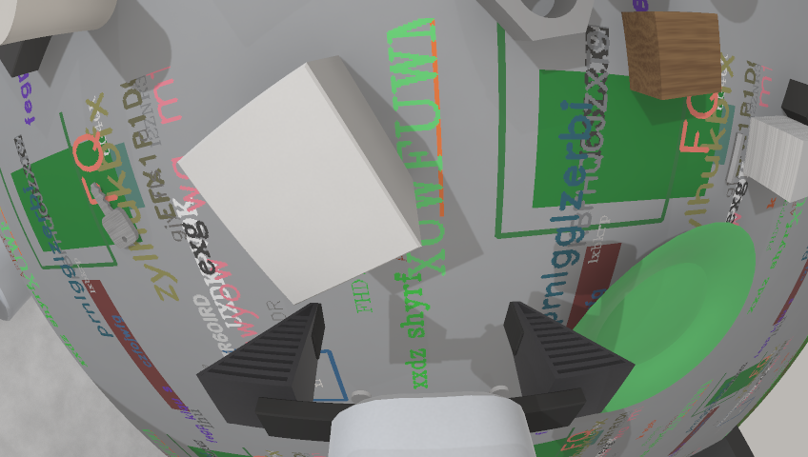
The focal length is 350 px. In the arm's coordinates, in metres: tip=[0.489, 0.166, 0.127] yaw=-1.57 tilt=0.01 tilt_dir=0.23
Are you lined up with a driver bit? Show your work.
Driver bit: at (735, 157)
Going straight down, the gripper lands at: (411, 249)
Offset right in the picture ≈ 0.193 m
Offset up in the picture ≈ 0.064 m
Picture right, in the arm's axes = (cos(yaw), sin(yaw)) = (cos(-1.57), sin(-1.57)) = (0.001, -1.000)
Picture up, in the arm's axes = (-sin(yaw), cos(yaw)) = (1.000, 0.001)
Move = offset right × picture right + offset up × picture up = 0.193 × (0.001, -1.000) + 0.064 × (1.000, 0.001) = (0.064, -0.193) m
New position = tip + move = (0.489, 0.166) + (0.064, -0.193) = (0.553, -0.027) m
Length of the move = √(0.064² + (-0.193)²) = 0.203 m
Lined up (within 0.02 m)? 0.203 ≥ 0.02, so no
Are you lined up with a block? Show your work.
Block: at (673, 53)
Going straight down, the gripper lands at: (411, 249)
Offset right in the picture ≈ 0.101 m
Offset up in the picture ≈ 0.107 m
Picture right, in the arm's axes = (cos(yaw), sin(yaw)) = (cos(-1.57), sin(-1.57)) = (0.001, -1.000)
Picture up, in the arm's axes = (-sin(yaw), cos(yaw)) = (1.000, 0.001)
Move = offset right × picture right + offset up × picture up = 0.101 × (0.001, -1.000) + 0.107 × (1.000, 0.001) = (0.107, -0.101) m
New position = tip + move = (0.489, 0.166) + (0.107, -0.101) = (0.596, 0.065) m
Length of the move = √(0.107² + (-0.101)²) = 0.147 m
Lined up (within 0.02 m)? 0.147 ≥ 0.02, so no
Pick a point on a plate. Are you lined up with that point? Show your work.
Plate: at (673, 307)
Going straight down, the gripper lands at: (411, 249)
Offset right in the picture ≈ 0.192 m
Offset up in the picture ≈ -0.050 m
Picture right, in the arm's axes = (cos(yaw), sin(yaw)) = (cos(-1.57), sin(-1.57)) = (0.001, -1.000)
Picture up, in the arm's axes = (-sin(yaw), cos(yaw)) = (1.000, 0.001)
Move = offset right × picture right + offset up × picture up = 0.192 × (0.001, -1.000) + (-0.050) × (1.000, 0.001) = (-0.050, -0.192) m
New position = tip + move = (0.489, 0.166) + (-0.050, -0.192) = (0.439, -0.026) m
Length of the move = √((-0.050)² + (-0.192)²) = 0.198 m
Lined up (within 0.02 m)? 0.198 ≥ 0.02, so no
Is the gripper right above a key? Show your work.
Key: at (115, 221)
Going straight down, the gripper lands at: (411, 249)
Offset right in the picture ≈ -0.167 m
Offset up in the picture ≈ 0.018 m
Picture right, in the arm's axes = (cos(yaw), sin(yaw)) = (cos(-1.57), sin(-1.57)) = (0.001, -1.000)
Picture up, in the arm's axes = (-sin(yaw), cos(yaw)) = (1.000, 0.001)
Move = offset right × picture right + offset up × picture up = -0.167 × (0.001, -1.000) + 0.018 × (1.000, 0.001) = (0.018, 0.167) m
New position = tip + move = (0.489, 0.166) + (0.018, 0.167) = (0.507, 0.333) m
Length of the move = √(0.018² + 0.167²) = 0.168 m
Lined up (within 0.02 m)? 0.168 ≥ 0.02, so no
